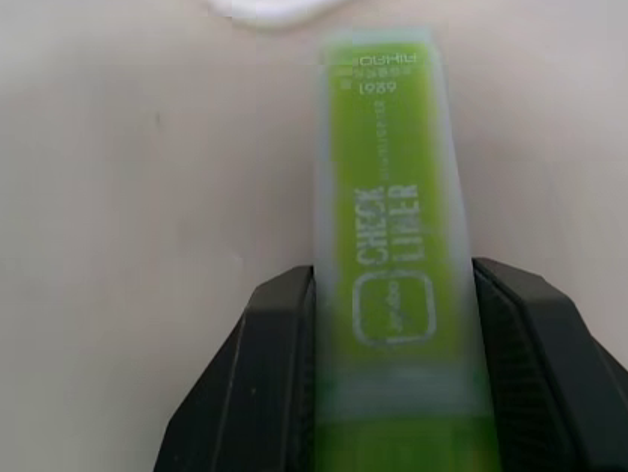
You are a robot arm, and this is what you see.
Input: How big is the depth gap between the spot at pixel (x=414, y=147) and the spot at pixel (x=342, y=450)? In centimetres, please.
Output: 2.4 centimeters.
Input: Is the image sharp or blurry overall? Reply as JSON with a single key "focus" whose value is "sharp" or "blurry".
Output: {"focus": "blurry"}
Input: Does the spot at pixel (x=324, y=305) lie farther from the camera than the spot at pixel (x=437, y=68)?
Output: Nope.
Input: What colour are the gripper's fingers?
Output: Black
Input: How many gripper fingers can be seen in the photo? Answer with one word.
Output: Two
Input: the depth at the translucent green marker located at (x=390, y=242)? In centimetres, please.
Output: 9.1 centimeters.
